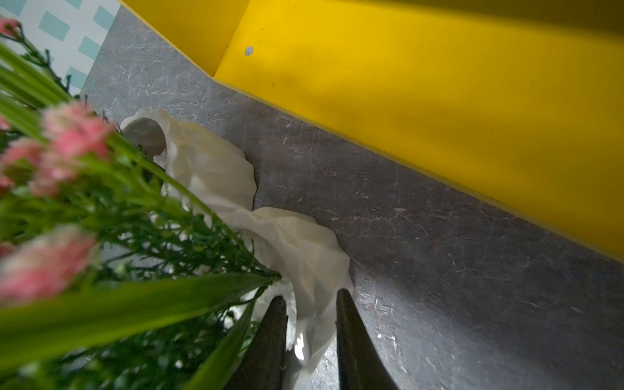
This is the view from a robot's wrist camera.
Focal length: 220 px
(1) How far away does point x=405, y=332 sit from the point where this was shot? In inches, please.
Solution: The range from the camera to point x=405, y=332 is 5.5 inches.
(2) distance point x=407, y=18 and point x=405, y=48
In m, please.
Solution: A string stretched from point x=407, y=18 to point x=405, y=48 would measure 0.023 meters.
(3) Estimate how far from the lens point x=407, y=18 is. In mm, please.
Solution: The z-distance from the camera to point x=407, y=18 is 162 millimeters.
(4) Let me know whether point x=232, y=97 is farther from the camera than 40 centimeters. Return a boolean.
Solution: False
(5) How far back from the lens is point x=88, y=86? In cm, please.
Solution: Looking through the camera, point x=88, y=86 is about 36.1 centimeters away.
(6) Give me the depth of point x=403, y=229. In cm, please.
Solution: The camera is separated from point x=403, y=229 by 15.0 centimeters.
